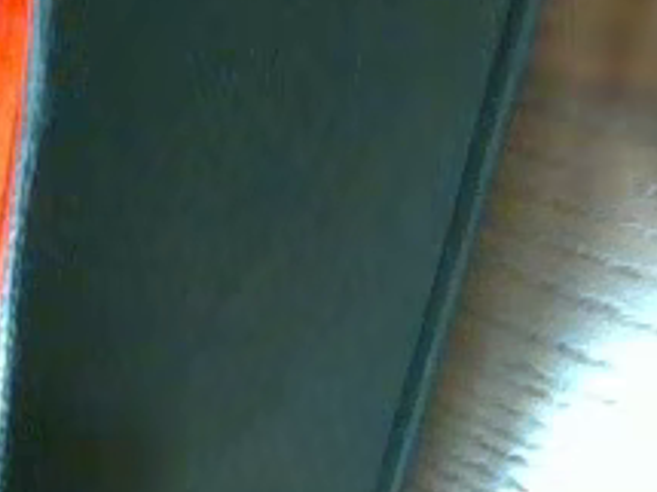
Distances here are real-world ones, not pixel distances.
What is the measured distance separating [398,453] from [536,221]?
38 mm

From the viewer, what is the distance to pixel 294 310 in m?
0.108

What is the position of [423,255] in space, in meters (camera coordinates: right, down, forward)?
(0.011, 0.001, 0.128)

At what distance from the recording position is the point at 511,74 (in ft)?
0.409

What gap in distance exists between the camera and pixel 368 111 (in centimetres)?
10.5

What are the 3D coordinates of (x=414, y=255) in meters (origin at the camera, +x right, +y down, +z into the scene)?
(0.010, 0.001, 0.126)

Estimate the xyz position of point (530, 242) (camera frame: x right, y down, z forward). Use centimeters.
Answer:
(2.6, 0.0, 13.5)

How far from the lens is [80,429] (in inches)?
3.33

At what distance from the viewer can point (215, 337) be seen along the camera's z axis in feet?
0.316

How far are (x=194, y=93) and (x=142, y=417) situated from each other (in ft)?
0.101

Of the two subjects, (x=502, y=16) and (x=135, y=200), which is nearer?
(x=135, y=200)

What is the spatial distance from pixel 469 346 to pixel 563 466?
0.020 meters

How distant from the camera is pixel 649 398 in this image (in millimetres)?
130

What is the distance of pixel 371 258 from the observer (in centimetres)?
11.7

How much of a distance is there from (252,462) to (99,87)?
54mm

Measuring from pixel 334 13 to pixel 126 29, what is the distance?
0.027 m

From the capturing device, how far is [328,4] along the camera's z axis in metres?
0.092

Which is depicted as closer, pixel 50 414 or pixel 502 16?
pixel 50 414

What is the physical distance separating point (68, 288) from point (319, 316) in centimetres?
4.1

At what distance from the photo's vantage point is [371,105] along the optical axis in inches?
4.13
